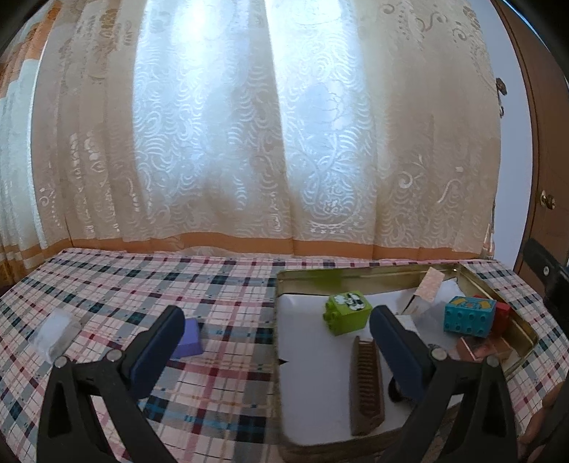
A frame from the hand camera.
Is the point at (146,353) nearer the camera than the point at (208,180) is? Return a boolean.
true
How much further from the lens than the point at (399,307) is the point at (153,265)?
approximately 11 centimetres
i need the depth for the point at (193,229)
approximately 41 centimetres
